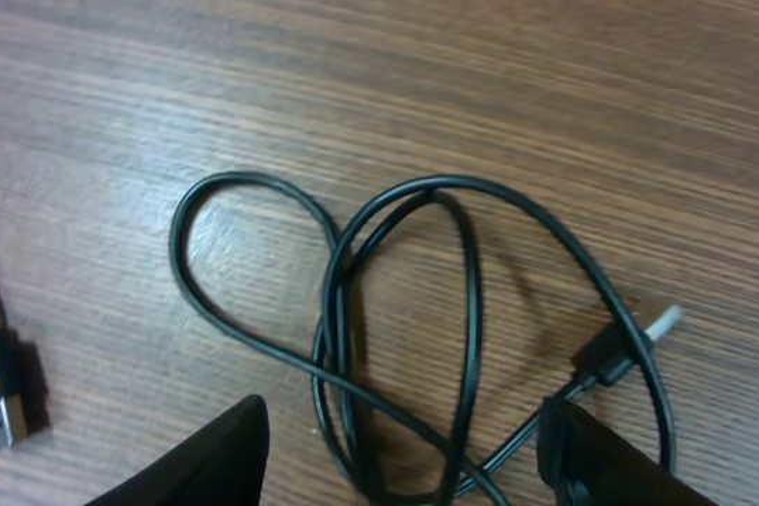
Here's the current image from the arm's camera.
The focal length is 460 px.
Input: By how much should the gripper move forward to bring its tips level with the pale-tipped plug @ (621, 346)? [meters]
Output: 0.030 meters
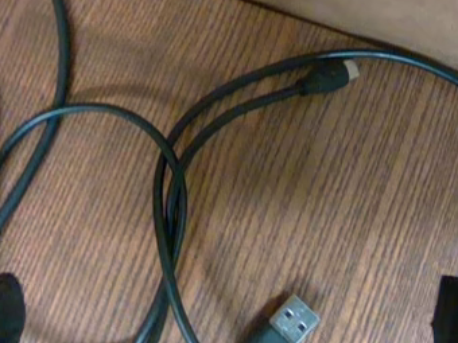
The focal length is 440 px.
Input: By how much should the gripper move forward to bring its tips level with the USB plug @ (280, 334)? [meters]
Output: 0.033 meters
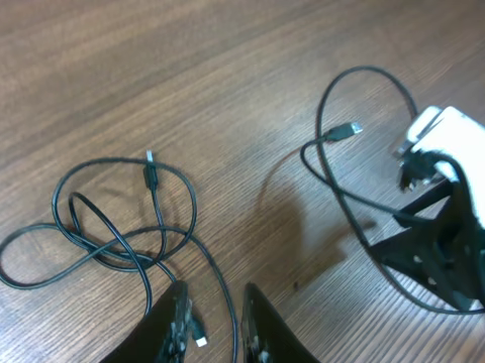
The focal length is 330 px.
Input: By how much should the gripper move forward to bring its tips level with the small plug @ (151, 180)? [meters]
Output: 0.166 meters
